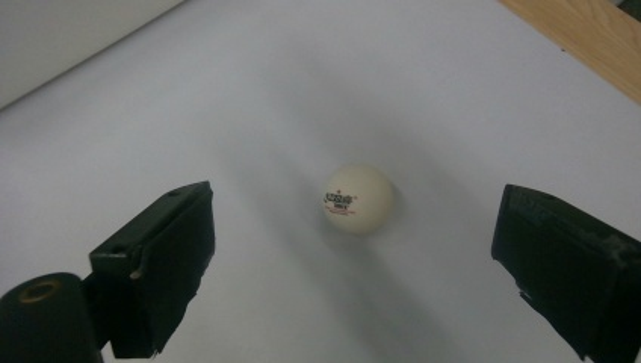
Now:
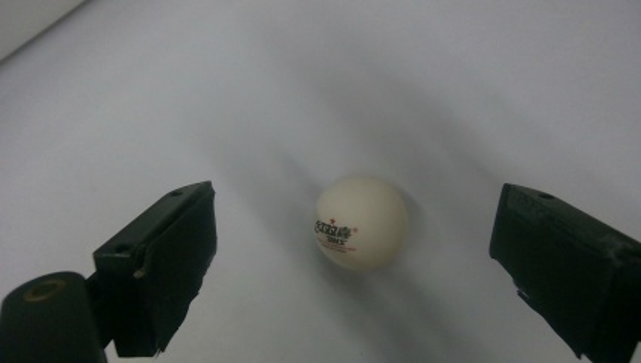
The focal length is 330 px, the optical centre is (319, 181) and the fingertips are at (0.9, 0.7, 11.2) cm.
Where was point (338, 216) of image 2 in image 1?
[343, 188]
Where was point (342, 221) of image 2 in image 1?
[346, 192]
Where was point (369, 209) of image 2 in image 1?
[365, 186]
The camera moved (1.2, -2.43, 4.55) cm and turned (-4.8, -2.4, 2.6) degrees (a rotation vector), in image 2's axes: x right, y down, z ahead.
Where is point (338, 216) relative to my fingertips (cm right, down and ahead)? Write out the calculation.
In image 1: (343, 188)
Lens distortion: small
Without the rotation = (343, 188) rotated by (4.8, 2.4, -2.6) degrees = (357, 159)
Parallax in y = 159 - 216 = -57 px
Pixels from centre = 159 - 181 = -22 px
Depth = (focal length · move down - pixels from centre · move ahead) / parallax = (330 · (-2.43) - (-22) · 4.55) / (-57) = (-801.9 - (-100.1)) / (-57) = -701.8 / (-57) = 12.3 cm
Right of the camera = (x - centre x) · depth / focal length = (338 - 319) · 12.3 / 330 = 0.7 cm
Down from the camera = (y - centre y) · depth / focal length = (216 - 181) · 12.3 / 330 = 1.3 cm
Offset = (right, down, depth) - fingertips = (0.7, 1.3, 12.3) - (0.9, 0.7, 11.2) = (-0.2, 0.6, 1.1) cm
Would closing now pinch that exact spot? maybe
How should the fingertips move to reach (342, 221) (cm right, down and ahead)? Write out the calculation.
In image 1: (346, 192)
Lens distortion: small
Without the rotation = (346, 192) rotated by (4.8, 2.4, -2.6) degrees = (360, 163)
Parallax in y = 163 - 221 = -58 px
Pixels from centre = 163 - 181 = -18 px
Depth = (focal length · move down - pixels from centre · move ahead) / parallax = (330 · (-2.43) - (-18) · 4.55) / (-58) = (-801.9 - (-81.9)) / (-58) = -720 / (-58) = 12.4 cm
Right of the camera = (x - centre x) · depth / focal length = (342 - 319) · 12.4 / 330 = 0.9 cm
Down from the camera = (y - centre y) · depth / focal length = (221 - 181) · 12.4 / 330 = 1.5 cm
Offset = (right, down, depth) - fingertips = (0.9, 1.5, 12.4) - (0.9, 0.7, 11.2) = (0.0, 0.8, 1.2) cm
Would closing now pinch that exact spot? maybe
